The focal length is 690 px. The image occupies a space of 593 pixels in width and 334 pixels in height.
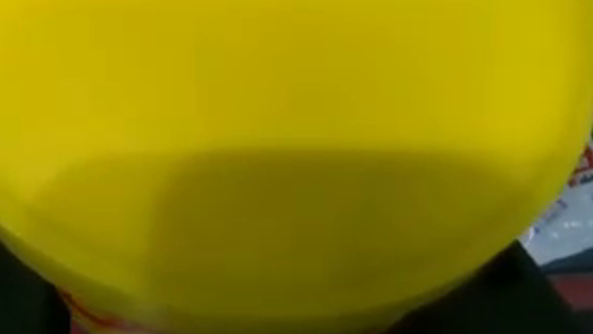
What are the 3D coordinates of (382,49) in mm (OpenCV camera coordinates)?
(8, -11, 67)

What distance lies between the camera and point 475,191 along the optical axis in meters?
0.066

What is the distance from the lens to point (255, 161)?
0.204ft

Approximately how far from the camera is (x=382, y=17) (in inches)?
2.67

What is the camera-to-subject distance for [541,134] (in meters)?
0.068

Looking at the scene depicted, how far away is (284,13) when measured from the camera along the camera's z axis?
0.066m

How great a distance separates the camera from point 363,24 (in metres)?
0.067

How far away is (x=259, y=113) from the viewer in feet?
0.207

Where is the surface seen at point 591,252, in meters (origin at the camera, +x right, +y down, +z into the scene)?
(0.306, 0.088, 0.822)

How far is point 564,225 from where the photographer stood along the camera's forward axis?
0.803m

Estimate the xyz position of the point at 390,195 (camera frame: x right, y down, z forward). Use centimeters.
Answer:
(0.8, 0.2, 6.4)

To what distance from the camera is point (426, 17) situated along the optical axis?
0.069 m

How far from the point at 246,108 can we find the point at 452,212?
0.020 m
